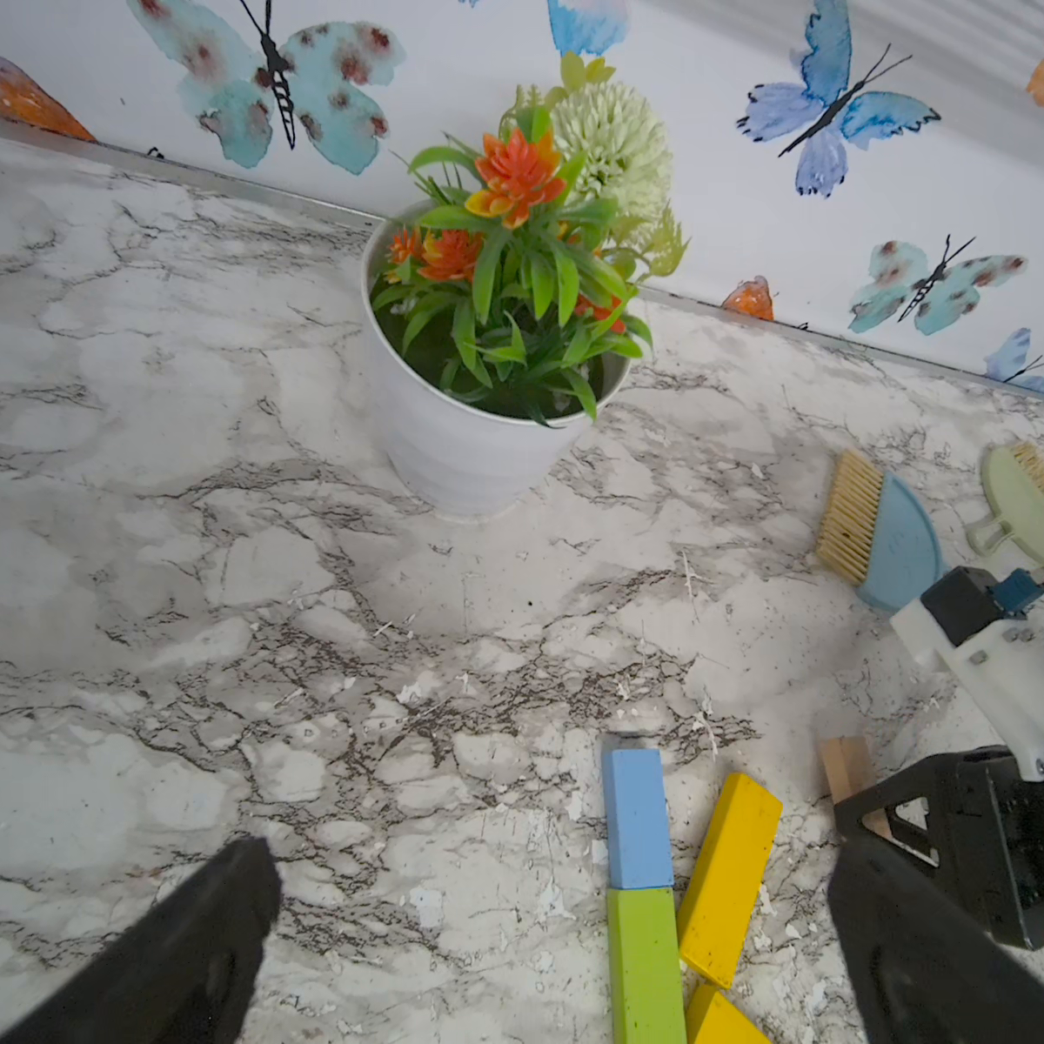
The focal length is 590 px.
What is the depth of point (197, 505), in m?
0.303
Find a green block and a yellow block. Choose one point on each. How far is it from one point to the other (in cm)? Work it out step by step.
Green block: pixel (648, 1013), depth ≈ 26.2 cm
Yellow block: pixel (724, 889), depth ≈ 29.4 cm
Offset across the image ≈ 5.5 cm
Depth offset = 29.4 − 26.2 = 3.2 cm
Distance = √(offset across the image² + depth offset²) = √(5.5² + 3.2²) = 6.4 cm
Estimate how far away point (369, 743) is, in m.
0.283
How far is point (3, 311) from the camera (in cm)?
31.3
